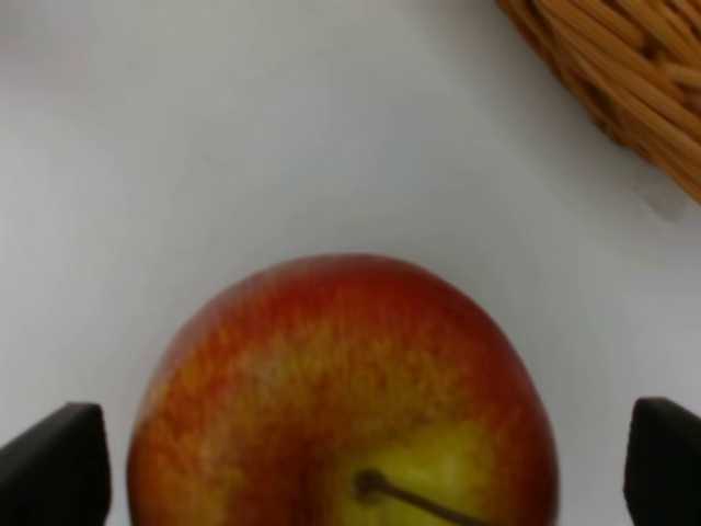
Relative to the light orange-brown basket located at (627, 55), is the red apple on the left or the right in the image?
Left.
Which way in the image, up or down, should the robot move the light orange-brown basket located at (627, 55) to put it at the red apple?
Down.
